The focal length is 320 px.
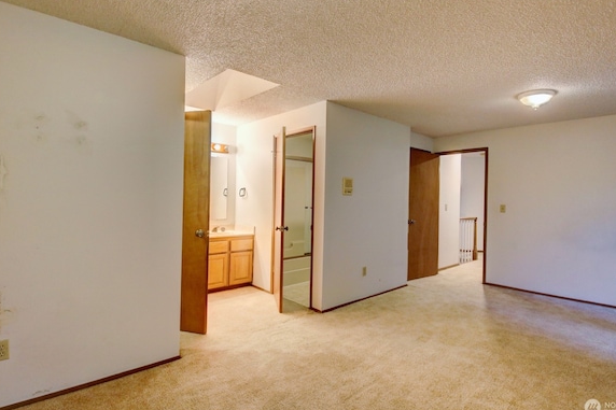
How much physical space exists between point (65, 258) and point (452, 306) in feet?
12.4

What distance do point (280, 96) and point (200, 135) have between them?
0.97 metres

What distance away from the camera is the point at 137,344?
237cm

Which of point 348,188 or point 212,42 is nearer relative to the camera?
point 212,42

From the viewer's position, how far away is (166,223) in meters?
2.48

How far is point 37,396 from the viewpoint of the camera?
203cm

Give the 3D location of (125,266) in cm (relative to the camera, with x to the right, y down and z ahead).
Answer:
(-127, 42, 231)

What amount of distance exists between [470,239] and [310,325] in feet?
17.6

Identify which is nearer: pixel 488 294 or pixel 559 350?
pixel 559 350

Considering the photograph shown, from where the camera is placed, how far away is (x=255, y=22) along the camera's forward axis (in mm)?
1977

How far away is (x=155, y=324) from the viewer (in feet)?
8.03

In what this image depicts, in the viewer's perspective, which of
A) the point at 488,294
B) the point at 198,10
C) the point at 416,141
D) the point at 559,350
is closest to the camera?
the point at 198,10

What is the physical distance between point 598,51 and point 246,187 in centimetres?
409

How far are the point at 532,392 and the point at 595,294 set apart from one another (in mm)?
2790

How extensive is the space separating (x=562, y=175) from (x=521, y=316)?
6.66 feet

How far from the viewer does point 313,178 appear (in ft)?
12.1

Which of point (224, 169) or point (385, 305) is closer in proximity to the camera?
point (385, 305)

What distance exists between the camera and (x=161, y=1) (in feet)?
5.90

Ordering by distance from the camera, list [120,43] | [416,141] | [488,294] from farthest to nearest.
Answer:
[416,141] > [488,294] > [120,43]

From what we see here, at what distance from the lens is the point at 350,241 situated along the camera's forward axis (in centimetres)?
384

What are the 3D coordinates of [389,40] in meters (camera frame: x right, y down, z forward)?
(0.55, -1.12, 2.14)

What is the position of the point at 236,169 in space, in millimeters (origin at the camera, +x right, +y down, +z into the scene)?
(-1102, -556, 5041)

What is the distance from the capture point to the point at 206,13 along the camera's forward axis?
190cm
